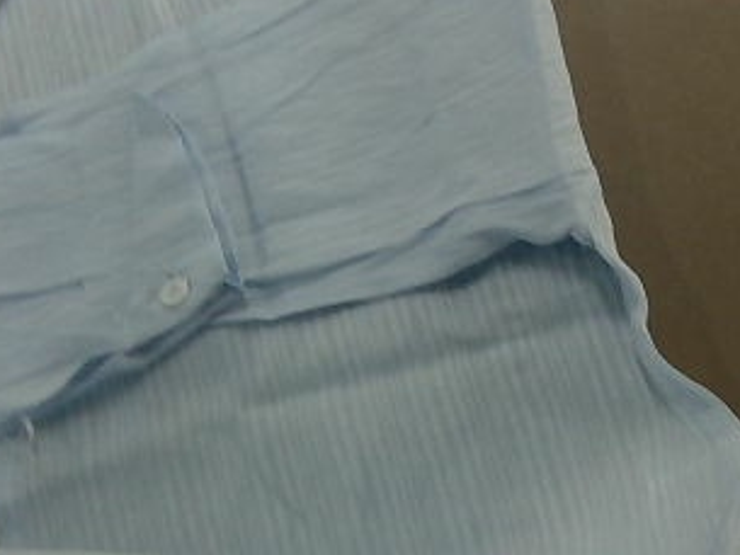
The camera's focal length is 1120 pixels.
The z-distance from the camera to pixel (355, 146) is 46.4 centimeters.
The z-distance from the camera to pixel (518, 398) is 42.2 centimeters.
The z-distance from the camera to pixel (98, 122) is 49.0 centimeters.
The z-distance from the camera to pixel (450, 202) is 44.8 centimeters.
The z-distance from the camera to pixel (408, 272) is 44.5 centimeters.
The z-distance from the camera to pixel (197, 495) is 43.8 centimeters.
